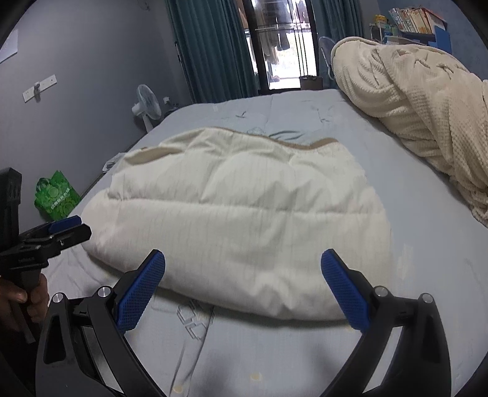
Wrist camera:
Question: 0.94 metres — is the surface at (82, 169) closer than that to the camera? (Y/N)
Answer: N.

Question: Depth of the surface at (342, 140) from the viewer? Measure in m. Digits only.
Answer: 0.532

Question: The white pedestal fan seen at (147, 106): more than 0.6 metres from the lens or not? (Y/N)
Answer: Y.

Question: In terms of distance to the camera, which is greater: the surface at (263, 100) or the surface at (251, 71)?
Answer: surface at (251, 71)

